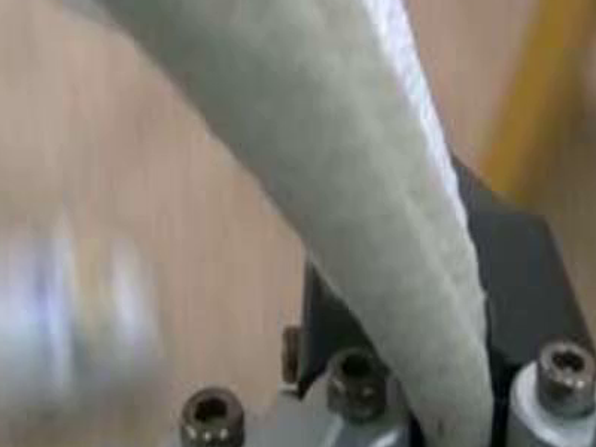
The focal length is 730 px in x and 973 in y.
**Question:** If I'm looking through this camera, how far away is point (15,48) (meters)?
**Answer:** 0.545

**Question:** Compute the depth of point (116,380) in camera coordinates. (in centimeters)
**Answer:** 40.2

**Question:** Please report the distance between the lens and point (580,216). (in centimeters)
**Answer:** 60.1

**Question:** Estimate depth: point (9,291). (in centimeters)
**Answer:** 39.3

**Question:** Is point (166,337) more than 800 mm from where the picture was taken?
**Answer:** Nope

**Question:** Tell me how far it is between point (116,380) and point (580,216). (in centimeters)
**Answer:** 40.2

